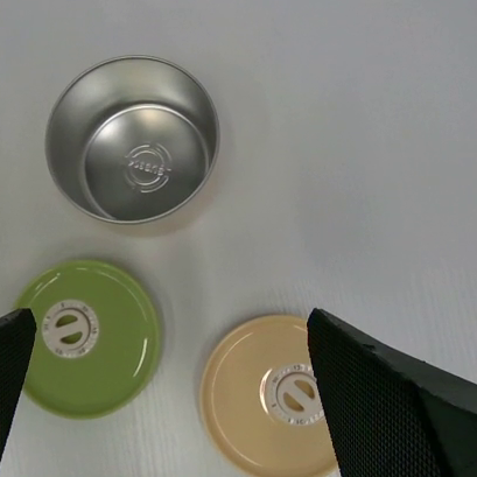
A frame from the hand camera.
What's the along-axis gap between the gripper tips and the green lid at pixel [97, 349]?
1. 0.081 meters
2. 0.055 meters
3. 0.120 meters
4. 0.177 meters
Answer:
1.
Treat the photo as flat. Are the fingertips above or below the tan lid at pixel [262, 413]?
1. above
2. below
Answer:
1.
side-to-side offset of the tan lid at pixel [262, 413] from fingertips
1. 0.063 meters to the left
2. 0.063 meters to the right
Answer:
2.
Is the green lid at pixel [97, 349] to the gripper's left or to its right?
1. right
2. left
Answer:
2.
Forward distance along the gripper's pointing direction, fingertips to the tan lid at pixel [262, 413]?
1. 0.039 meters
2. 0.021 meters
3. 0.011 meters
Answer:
1.
